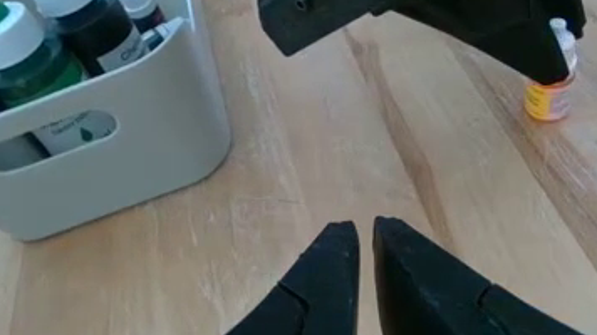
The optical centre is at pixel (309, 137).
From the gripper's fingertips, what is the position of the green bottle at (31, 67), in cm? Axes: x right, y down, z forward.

(-12.2, -4.8, 10.9)

